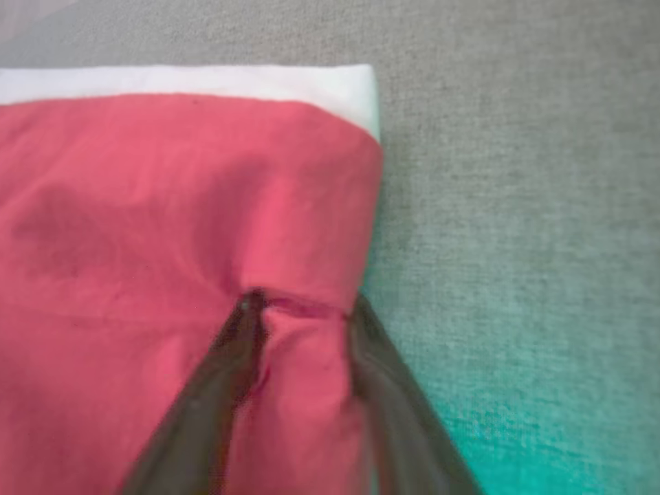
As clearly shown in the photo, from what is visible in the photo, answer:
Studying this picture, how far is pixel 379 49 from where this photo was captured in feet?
0.389

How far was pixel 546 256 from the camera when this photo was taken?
8.8 cm

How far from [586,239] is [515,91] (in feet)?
0.147

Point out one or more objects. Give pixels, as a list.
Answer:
- folded red garment [96, 220]

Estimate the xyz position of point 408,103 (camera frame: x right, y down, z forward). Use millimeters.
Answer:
(24, -44, 110)

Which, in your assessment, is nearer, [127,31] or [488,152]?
[488,152]

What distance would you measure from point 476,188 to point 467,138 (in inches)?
0.60

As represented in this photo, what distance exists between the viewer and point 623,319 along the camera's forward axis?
8.1 cm

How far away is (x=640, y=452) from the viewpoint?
0.242ft

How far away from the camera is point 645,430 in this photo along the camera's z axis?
75 millimetres

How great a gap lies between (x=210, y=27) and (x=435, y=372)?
0.545 feet

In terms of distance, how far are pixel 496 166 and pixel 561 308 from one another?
40mm

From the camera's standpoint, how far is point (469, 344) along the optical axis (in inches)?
3.47

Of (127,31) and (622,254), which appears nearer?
(622,254)

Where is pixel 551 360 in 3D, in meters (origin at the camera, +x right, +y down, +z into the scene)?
(0.052, 0.027, 0.083)

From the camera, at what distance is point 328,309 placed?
3.58 inches

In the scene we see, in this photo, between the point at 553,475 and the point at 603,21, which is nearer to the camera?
the point at 553,475

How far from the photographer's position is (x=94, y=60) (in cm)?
17.6
